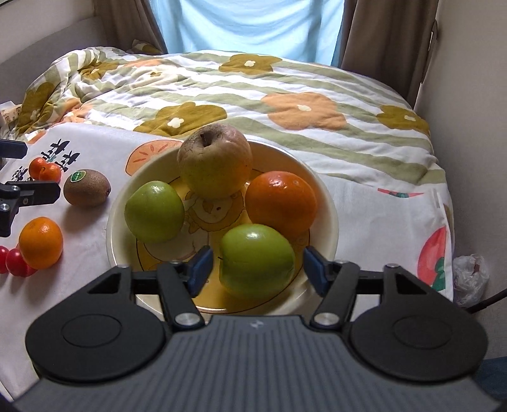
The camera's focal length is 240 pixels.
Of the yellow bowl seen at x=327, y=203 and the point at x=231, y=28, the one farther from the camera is the point at x=231, y=28.
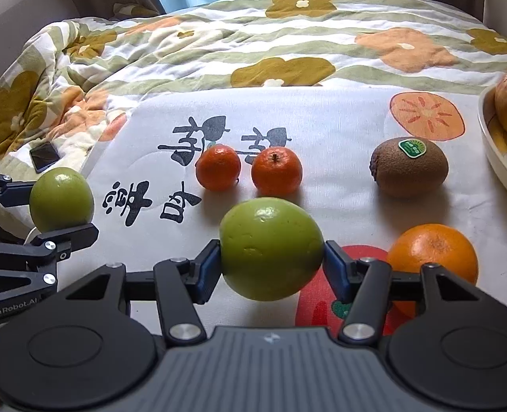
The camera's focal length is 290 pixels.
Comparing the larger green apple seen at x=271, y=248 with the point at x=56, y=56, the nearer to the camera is the larger green apple seen at x=271, y=248.
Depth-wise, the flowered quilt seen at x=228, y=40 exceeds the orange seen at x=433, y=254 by 69.9cm.
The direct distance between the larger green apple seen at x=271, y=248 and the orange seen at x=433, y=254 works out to 8.9cm.
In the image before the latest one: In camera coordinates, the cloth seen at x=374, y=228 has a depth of 22.4cm.
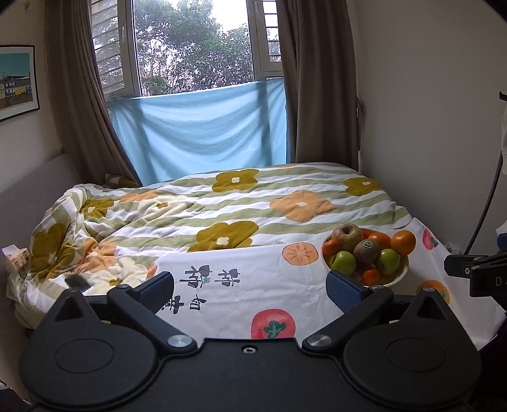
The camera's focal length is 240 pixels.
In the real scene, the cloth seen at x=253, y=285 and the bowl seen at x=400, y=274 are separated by 30.7cm, point to point.
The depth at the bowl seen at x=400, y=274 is 40.0cm.
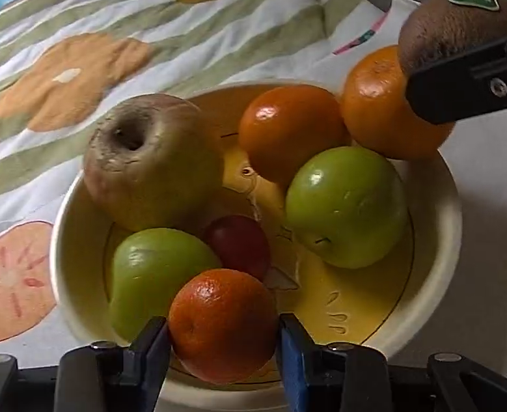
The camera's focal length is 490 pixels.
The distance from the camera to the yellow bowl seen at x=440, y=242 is 20.4cm.
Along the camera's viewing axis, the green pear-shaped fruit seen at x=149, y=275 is 18.9cm out.
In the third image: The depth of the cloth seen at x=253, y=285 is 46.6cm.
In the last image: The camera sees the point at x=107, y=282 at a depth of 24.1cm.
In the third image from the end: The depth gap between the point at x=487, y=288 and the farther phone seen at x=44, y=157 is 49.8cm.
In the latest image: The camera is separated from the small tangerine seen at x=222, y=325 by 13.6cm.
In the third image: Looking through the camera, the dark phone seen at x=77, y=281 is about 75.3cm away.
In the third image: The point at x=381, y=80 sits 106.4cm from the camera.
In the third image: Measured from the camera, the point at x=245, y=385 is 4.6cm away.
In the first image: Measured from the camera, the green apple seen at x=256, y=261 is 12.3cm away.
